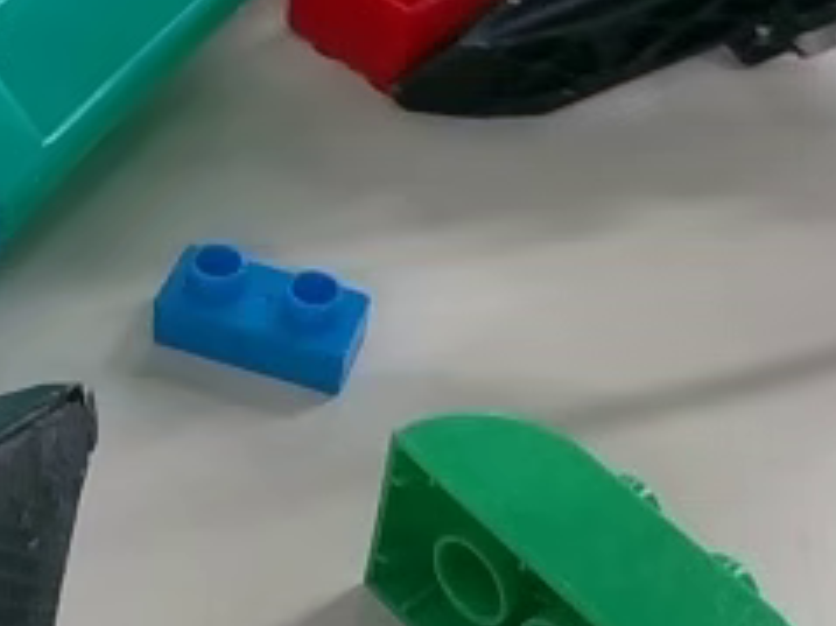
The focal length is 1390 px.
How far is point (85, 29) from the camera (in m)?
0.200
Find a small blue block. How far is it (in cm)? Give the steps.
Position in the image: (278, 323)
Edge pixels: (167, 287), (358, 342)
Apparent size = √((358 - 167)² + (342 - 287)²) = 199 px
Physical size ≈ 3.0 cm
Distance from the camera = focal length · physical size / apparent size = 1390 · 3.0 / 199 = 21.0 cm
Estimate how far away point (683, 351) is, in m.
0.223
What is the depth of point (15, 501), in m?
0.087
